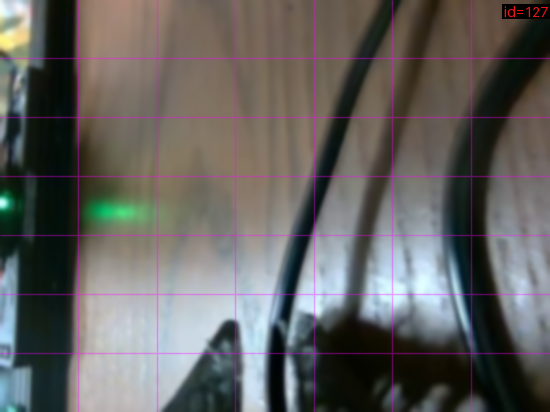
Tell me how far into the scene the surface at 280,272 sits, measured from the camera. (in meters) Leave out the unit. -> 0.102
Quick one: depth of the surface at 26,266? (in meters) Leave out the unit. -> 0.255
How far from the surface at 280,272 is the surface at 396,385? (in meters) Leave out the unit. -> 0.035
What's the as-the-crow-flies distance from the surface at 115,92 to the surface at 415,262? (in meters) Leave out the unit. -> 0.195
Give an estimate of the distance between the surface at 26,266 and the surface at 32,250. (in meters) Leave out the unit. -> 0.010
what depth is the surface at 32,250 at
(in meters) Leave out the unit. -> 0.259
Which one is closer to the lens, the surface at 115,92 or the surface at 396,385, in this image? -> surface at 396,385
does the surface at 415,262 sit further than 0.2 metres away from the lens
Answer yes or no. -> No.
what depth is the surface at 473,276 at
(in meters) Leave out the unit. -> 0.073
